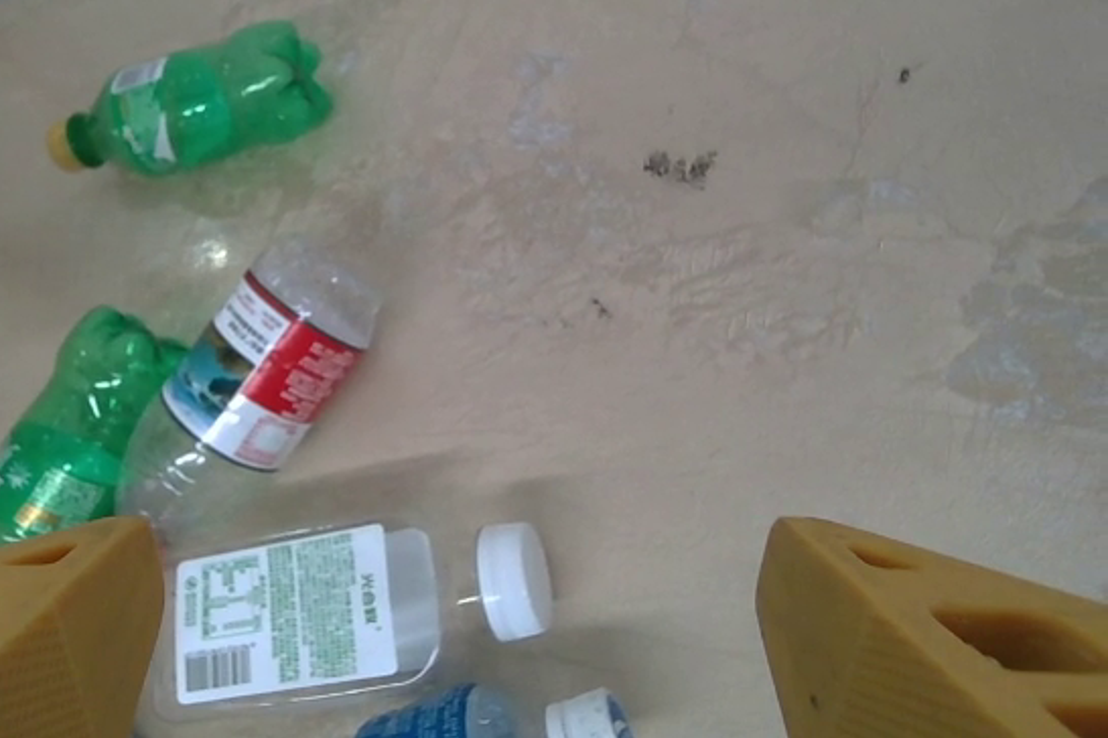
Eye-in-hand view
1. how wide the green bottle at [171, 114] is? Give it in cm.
5.7cm
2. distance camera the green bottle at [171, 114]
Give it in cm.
40.3cm
